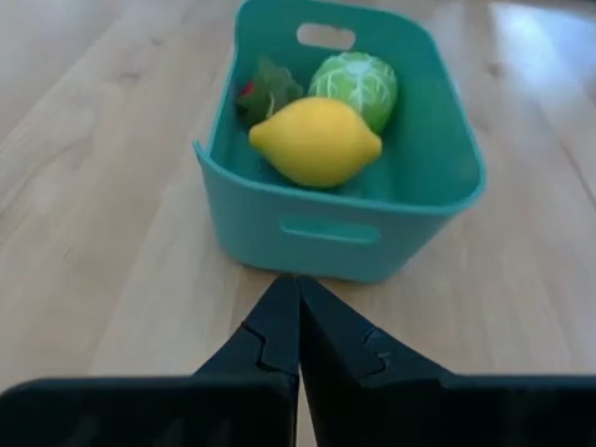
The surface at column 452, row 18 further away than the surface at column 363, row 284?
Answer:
yep
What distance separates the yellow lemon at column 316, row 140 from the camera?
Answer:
approximately 0.189 metres
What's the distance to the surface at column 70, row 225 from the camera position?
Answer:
approximately 0.174 metres
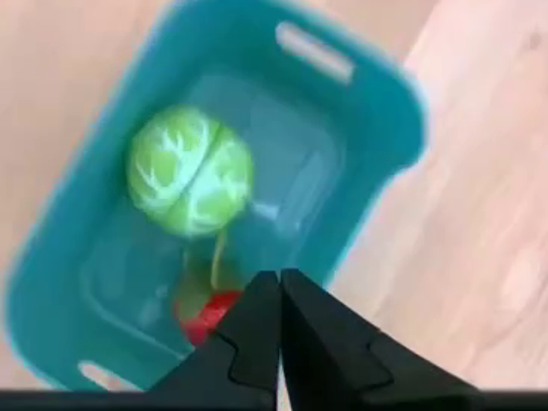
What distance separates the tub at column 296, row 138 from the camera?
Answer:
approximately 0.223 metres
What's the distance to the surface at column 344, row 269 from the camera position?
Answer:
approximately 0.227 metres
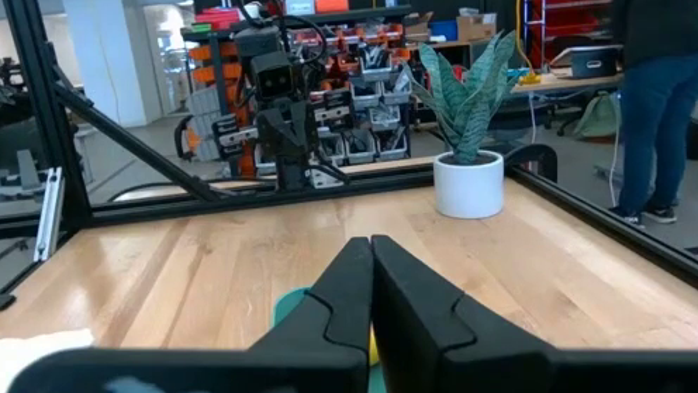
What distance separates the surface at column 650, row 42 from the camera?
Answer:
approximately 1.888 metres
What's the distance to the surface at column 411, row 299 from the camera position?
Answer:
approximately 0.073 metres
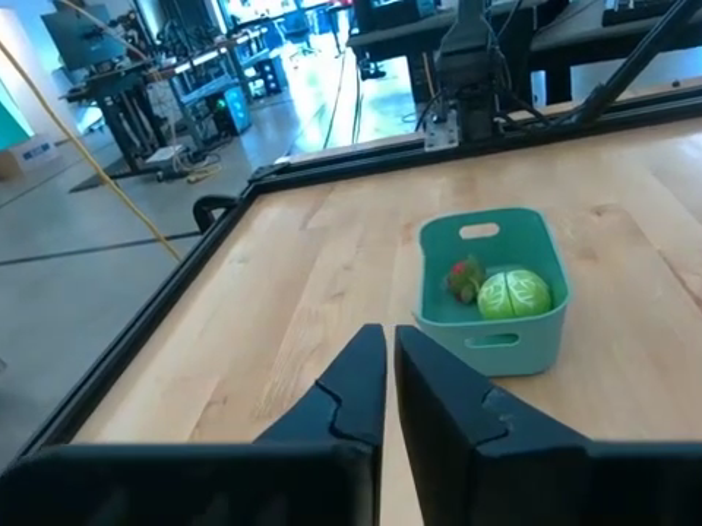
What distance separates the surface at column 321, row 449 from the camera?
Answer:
approximately 0.036 metres
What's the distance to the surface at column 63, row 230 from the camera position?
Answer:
approximately 3.686 metres
